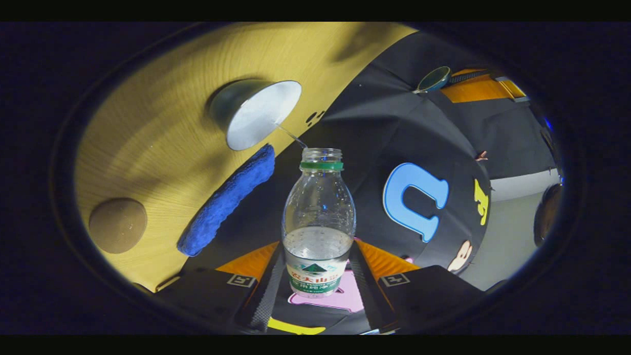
The camera is separated from the spot at <329, 217> by 113 millimetres.
Measured in 3D, the distance from the spot at <385, 285> to the spot at <322, 259> is 56 millimetres.
From the lens, the spot at <385, 285> is about 65 millimetres away.
The estimated depth of the spot at <419, 178> from the camera is 697 millimetres.
Between the spot at <322, 259> and the spot at <394, 268>, the one that lies farther from the camera is the spot at <322, 259>.
The direct distance between the spot at <329, 217> and the spot at <419, 178> works out to 759 millimetres.
